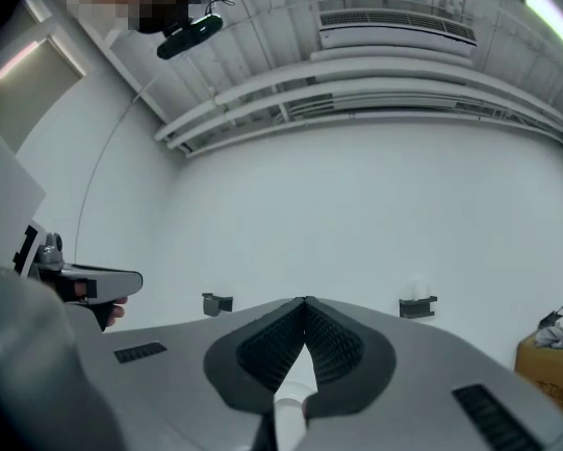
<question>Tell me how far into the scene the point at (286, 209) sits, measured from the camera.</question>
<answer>101.3 cm</answer>
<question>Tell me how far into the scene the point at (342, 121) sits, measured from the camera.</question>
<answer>110.6 cm</answer>
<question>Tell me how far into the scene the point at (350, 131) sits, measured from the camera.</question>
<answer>104.5 cm</answer>
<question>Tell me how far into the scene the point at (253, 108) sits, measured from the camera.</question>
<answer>108.5 cm</answer>
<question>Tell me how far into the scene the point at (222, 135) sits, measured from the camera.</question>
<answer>169.4 cm</answer>
